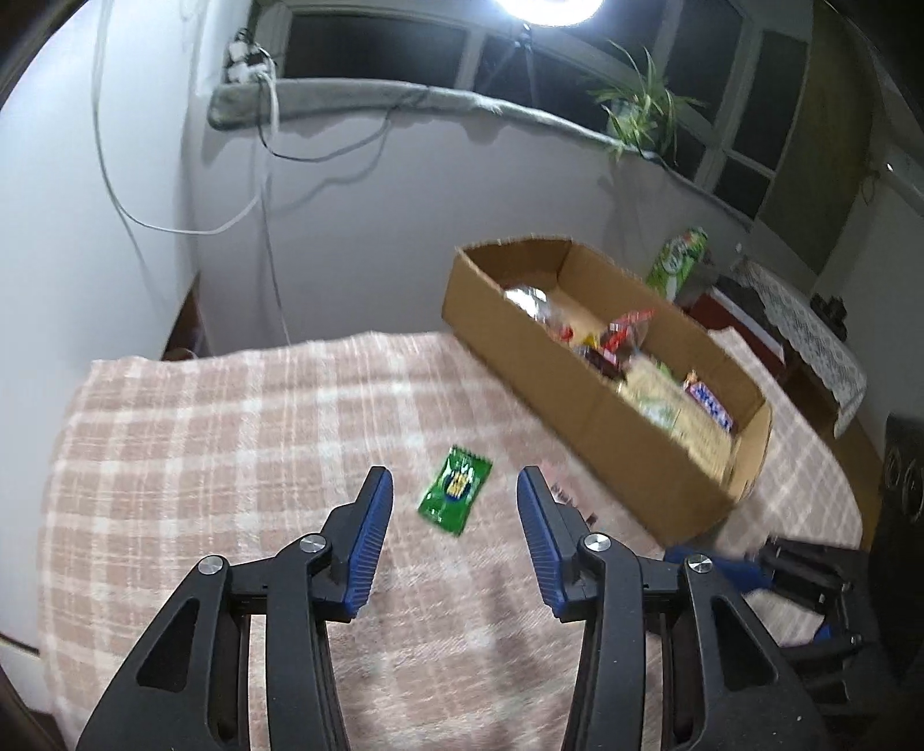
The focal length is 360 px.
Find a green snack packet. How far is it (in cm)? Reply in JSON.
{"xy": [456, 491], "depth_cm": 18.0}
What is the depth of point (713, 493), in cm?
14.5
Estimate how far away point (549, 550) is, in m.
0.080
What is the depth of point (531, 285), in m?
0.340
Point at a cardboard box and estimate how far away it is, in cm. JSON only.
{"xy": [635, 439], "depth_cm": 17.7}
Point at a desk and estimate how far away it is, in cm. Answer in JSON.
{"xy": [231, 439], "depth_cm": 17.3}
